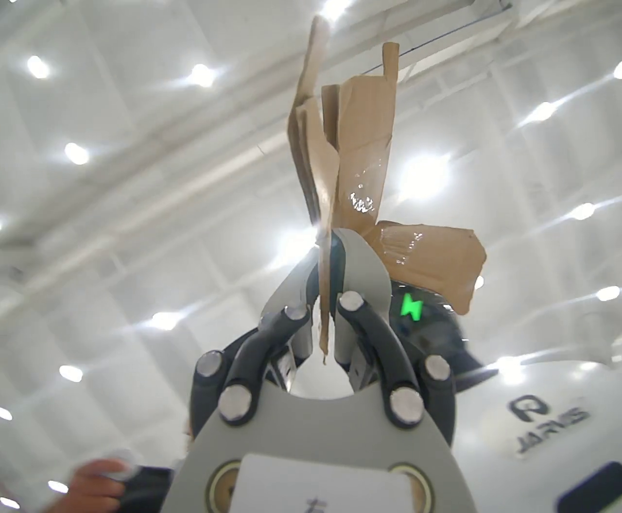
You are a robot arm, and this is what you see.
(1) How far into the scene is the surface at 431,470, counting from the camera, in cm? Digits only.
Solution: 4.6
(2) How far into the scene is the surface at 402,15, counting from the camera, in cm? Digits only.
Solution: 368.7
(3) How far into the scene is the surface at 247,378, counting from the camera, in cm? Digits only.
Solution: 6.3
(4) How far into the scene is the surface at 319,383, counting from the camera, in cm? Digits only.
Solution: 331.7
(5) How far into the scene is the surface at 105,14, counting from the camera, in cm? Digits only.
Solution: 253.3
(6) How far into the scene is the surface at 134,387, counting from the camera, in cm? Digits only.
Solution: 366.1
